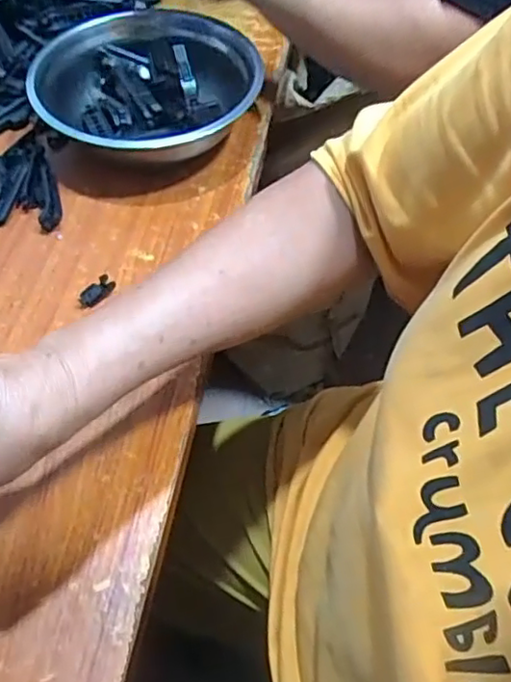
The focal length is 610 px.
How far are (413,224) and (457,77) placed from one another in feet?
0.233

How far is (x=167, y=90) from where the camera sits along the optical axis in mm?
548

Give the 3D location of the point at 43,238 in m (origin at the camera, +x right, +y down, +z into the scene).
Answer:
(-0.178, -0.086, 0.500)

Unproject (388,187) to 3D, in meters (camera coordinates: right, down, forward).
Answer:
(0.069, -0.081, 0.322)

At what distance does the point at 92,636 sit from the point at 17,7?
586mm

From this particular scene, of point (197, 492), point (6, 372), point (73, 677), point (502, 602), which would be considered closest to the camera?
point (502, 602)

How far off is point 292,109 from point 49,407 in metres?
0.550

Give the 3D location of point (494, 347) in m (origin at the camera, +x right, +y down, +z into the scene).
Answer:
(0.097, 0.003, 0.251)

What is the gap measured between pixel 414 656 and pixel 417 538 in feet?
0.150

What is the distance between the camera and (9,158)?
530mm

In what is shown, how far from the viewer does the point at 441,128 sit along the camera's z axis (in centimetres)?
28.9

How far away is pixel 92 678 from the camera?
1.046ft

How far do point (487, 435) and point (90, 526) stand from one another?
0.795 ft

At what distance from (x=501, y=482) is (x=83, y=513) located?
248mm

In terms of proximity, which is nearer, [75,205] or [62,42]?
[75,205]

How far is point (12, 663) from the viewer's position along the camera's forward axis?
32.3cm

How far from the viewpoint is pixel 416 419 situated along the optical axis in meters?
0.276

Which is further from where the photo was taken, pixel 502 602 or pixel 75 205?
pixel 75 205

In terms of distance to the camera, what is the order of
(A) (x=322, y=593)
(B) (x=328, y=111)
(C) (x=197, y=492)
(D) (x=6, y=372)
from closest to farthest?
1. (D) (x=6, y=372)
2. (A) (x=322, y=593)
3. (C) (x=197, y=492)
4. (B) (x=328, y=111)

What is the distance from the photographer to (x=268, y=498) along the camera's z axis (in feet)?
1.636

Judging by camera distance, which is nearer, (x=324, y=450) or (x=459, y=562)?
(x=459, y=562)

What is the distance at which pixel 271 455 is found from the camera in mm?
516

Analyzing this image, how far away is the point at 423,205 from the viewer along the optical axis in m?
0.307
